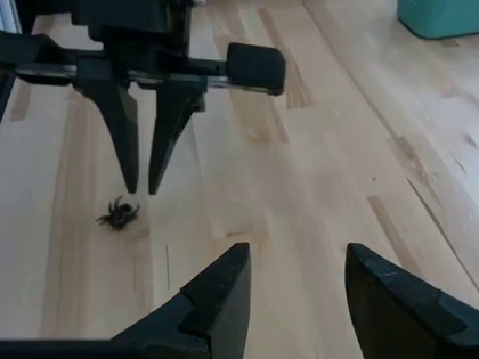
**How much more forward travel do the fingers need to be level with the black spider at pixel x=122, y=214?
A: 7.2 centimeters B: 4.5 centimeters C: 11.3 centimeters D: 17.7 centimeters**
D

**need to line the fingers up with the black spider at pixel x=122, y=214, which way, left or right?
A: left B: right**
A

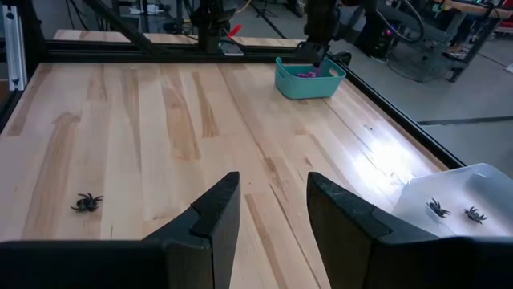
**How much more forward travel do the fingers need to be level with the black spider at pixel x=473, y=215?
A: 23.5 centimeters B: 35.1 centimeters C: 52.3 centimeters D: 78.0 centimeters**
A

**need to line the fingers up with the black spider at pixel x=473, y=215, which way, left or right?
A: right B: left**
A

